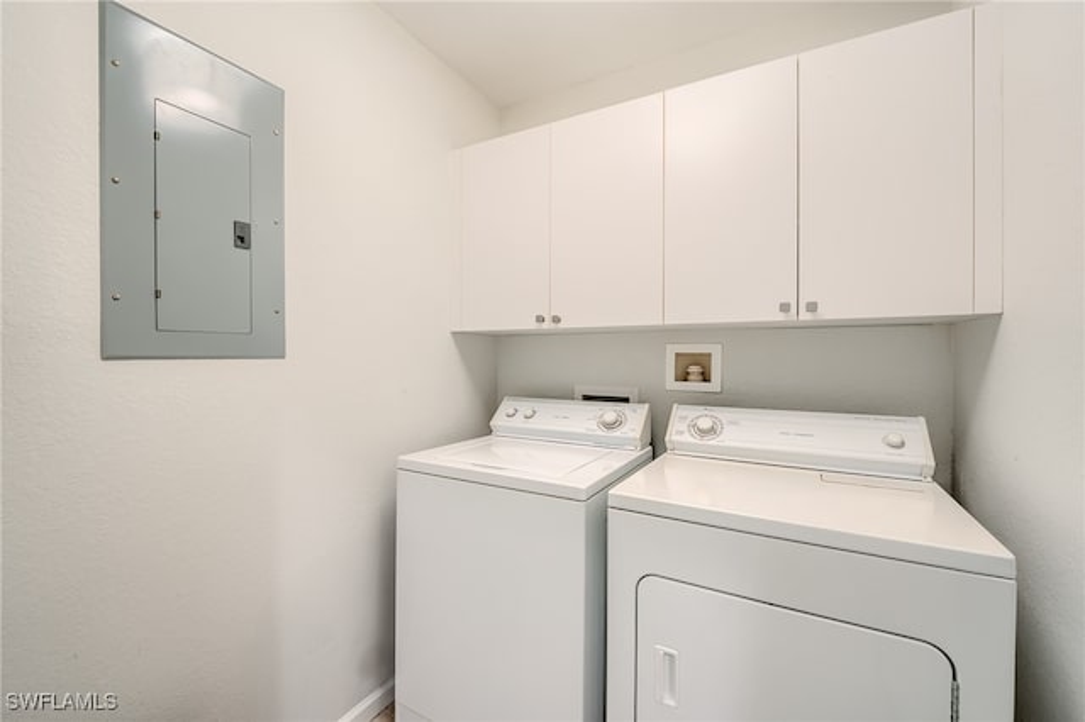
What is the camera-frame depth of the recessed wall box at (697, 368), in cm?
175.3
